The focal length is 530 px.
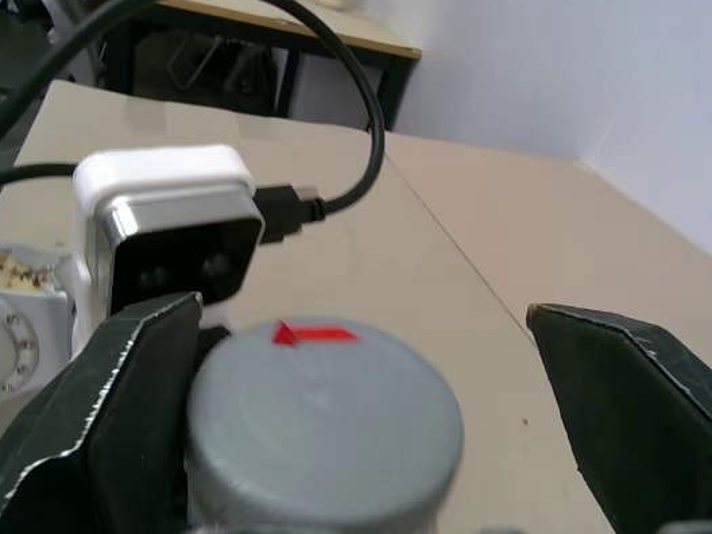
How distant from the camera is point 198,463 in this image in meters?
0.075

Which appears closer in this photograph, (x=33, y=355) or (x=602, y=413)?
(x=602, y=413)

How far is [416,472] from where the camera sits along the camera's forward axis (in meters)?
0.077

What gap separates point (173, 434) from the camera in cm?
8.0

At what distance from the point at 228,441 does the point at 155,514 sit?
0.044ft

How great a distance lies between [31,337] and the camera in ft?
0.635

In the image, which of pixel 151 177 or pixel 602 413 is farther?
pixel 151 177

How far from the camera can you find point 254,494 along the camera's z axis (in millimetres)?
70

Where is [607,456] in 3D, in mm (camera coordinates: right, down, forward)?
(37, 28, 80)

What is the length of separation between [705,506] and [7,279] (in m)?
0.215

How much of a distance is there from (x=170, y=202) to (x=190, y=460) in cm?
7.2

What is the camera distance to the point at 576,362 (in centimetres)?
8.8

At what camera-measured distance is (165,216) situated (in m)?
0.125

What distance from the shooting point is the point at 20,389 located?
201 millimetres

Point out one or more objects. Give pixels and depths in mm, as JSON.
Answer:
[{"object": "flat round grey lid", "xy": [324, 406], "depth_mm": 84}]

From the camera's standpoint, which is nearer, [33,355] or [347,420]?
[347,420]

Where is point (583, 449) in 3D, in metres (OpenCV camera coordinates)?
(0.036, 0.029, 0.086)

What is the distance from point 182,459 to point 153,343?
0.068 ft
